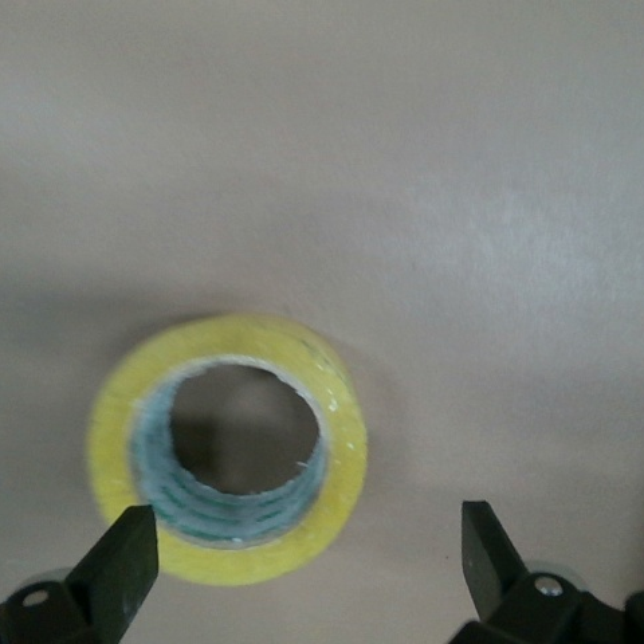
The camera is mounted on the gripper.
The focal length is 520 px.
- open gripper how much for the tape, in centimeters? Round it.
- 11 centimetres
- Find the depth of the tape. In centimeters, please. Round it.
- 22 centimetres
